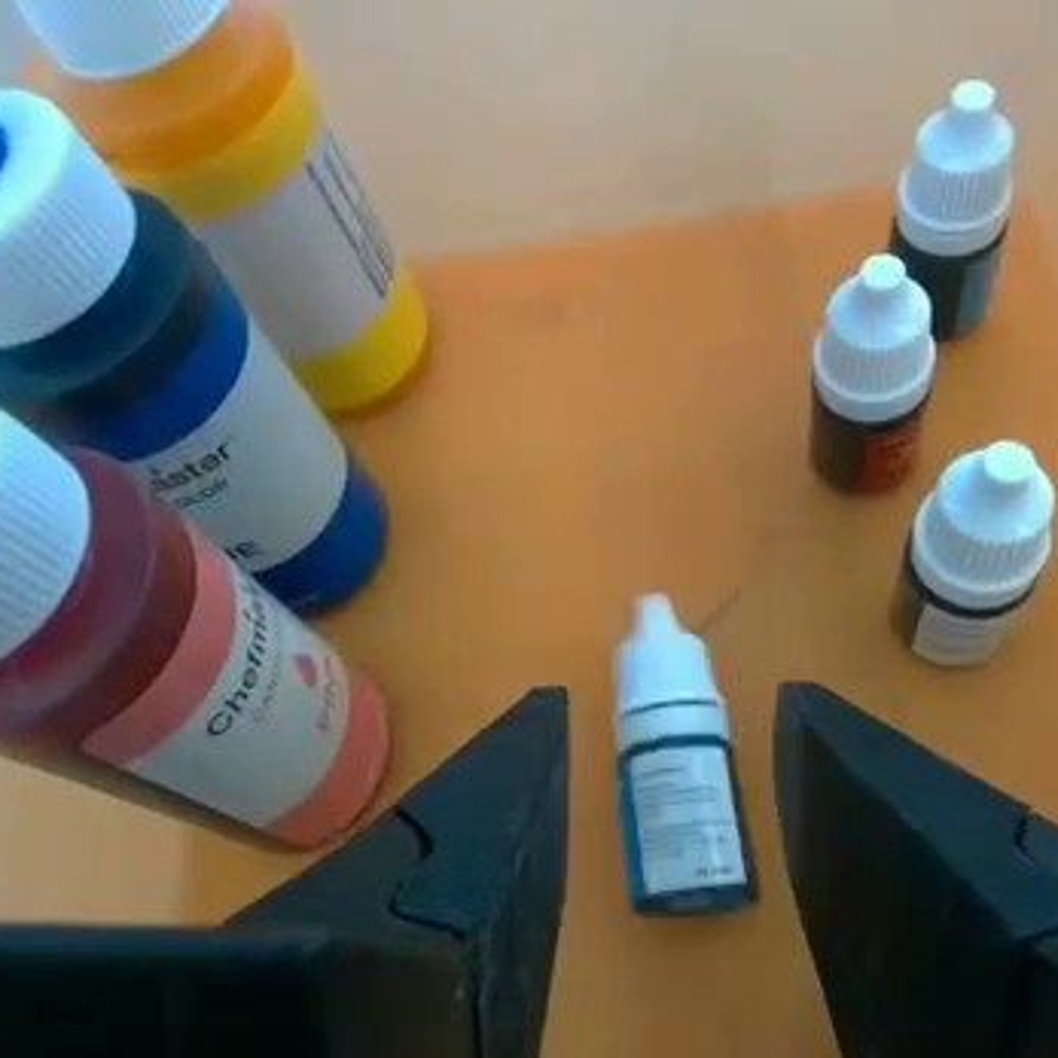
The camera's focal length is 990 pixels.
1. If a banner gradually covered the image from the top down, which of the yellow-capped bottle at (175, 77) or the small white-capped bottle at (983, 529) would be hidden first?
the yellow-capped bottle
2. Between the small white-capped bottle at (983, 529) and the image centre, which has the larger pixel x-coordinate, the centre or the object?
the object
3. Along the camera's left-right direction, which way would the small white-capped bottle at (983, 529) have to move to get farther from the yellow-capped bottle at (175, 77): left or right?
right
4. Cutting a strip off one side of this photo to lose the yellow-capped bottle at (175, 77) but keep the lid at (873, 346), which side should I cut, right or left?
left
